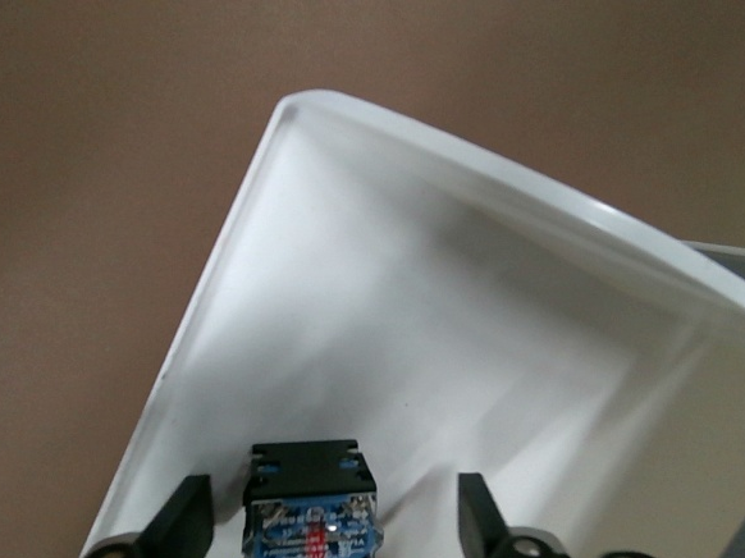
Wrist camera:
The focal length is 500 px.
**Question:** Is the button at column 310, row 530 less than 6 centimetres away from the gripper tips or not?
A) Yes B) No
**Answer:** A)

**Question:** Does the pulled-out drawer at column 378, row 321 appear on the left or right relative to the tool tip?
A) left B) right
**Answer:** B)

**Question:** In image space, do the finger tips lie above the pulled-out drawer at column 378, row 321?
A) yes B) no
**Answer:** B)

